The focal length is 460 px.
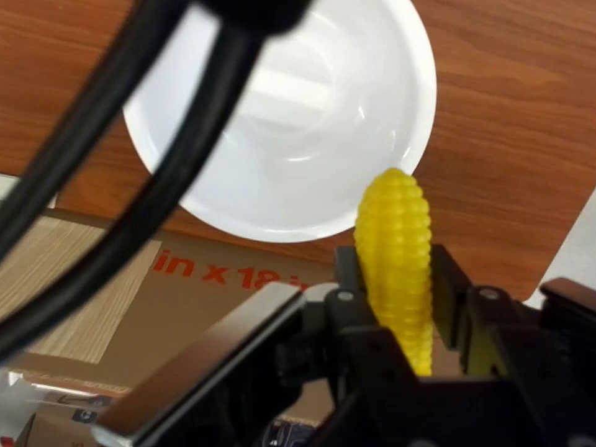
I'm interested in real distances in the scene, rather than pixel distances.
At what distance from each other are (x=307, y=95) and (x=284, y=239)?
0.380 ft

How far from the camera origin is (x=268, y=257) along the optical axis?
435mm

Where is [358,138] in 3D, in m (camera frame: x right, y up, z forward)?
(0.048, 0.066, 0.355)

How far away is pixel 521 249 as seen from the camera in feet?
1.38

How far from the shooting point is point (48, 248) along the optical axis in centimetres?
40.4

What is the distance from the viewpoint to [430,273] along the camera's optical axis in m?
0.16

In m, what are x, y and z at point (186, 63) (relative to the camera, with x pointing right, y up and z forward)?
(-0.082, 0.119, 0.344)

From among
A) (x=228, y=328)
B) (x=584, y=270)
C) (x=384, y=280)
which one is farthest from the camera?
(x=584, y=270)

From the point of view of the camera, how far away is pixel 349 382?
0.318ft

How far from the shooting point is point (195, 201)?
1.142ft

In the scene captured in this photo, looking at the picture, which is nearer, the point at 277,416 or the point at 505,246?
the point at 277,416

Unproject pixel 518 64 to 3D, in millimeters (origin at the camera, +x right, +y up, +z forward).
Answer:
(171, 123, 346)

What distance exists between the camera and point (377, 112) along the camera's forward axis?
33.9cm

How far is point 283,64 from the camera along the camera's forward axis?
0.35 meters

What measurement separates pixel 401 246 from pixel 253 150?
9.51 inches

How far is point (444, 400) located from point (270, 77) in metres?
0.31

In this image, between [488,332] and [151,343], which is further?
[151,343]

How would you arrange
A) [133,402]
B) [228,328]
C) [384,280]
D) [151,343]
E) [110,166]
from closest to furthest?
1. [133,402]
2. [228,328]
3. [384,280]
4. [151,343]
5. [110,166]

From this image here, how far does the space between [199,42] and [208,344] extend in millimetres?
292

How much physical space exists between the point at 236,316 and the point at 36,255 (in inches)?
13.57

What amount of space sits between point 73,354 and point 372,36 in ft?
0.98

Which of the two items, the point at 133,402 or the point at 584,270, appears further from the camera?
the point at 584,270

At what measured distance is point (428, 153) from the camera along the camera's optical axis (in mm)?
382
